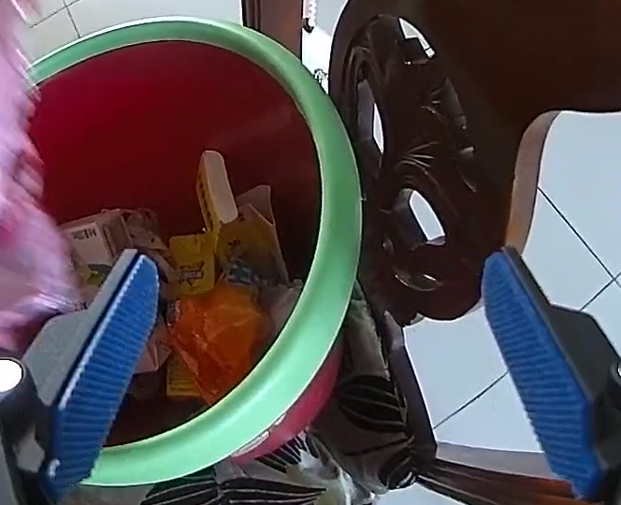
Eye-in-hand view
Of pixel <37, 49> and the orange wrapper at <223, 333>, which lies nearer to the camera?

The orange wrapper at <223, 333>

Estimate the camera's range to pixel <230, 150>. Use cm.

37.9 centimetres

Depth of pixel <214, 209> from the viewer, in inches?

14.1 inches

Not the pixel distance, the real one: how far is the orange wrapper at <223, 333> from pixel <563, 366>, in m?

0.290 metres

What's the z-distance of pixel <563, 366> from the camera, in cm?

8.4 centimetres

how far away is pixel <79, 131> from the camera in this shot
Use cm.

34.2 centimetres

